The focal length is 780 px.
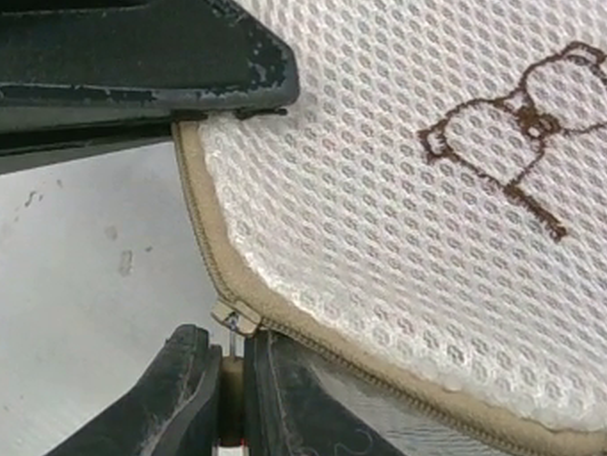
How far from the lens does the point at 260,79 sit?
164 mm

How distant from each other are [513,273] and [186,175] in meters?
0.072

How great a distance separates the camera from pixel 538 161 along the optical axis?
0.569ft

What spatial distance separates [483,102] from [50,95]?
3.72 inches

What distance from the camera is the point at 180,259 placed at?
0.340m

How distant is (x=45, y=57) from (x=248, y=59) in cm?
4.2

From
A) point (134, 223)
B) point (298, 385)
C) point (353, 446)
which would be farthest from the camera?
point (134, 223)

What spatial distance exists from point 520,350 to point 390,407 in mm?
29

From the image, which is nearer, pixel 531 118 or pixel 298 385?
pixel 298 385

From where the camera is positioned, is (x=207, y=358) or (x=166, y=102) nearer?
(x=207, y=358)

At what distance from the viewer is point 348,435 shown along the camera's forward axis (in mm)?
90

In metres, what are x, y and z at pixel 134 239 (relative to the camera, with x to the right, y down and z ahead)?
(-0.077, 0.005, 0.348)

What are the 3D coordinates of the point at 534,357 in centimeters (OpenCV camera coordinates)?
(4.6, 2.6, 15.7)

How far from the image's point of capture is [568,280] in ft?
0.540

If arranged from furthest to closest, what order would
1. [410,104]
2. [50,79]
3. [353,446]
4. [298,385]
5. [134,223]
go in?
[134,223], [410,104], [50,79], [298,385], [353,446]

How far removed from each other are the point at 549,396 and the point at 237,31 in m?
0.097

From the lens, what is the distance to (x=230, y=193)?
0.163 metres

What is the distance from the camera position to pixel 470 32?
0.601ft

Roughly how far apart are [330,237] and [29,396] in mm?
226

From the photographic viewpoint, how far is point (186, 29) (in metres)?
0.160

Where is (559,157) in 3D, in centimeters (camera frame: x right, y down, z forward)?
(5.6, -1.5, 17.4)

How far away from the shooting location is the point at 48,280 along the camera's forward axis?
0.349 metres
